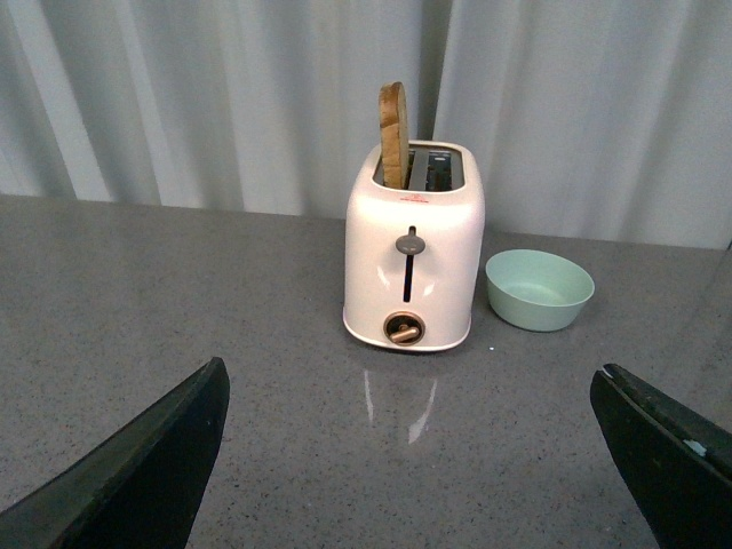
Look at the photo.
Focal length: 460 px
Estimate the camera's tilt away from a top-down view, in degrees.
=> 60 deg.
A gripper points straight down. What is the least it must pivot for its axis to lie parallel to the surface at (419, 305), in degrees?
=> 1 deg.
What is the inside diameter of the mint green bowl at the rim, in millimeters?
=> 114 millimetres.
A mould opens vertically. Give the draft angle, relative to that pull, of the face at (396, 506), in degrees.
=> 90 deg.
